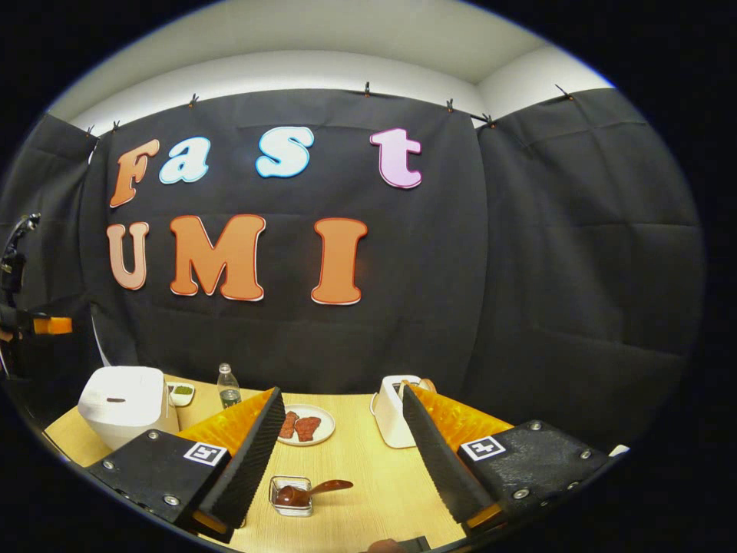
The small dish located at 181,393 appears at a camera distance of 57.1 cm.
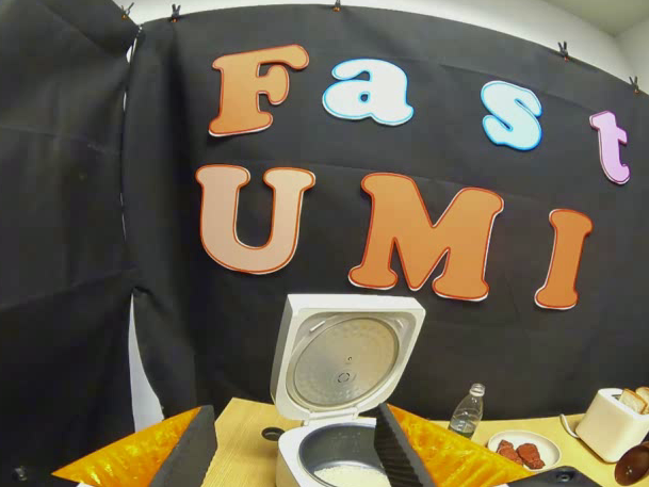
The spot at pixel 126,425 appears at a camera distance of 79.3 cm.
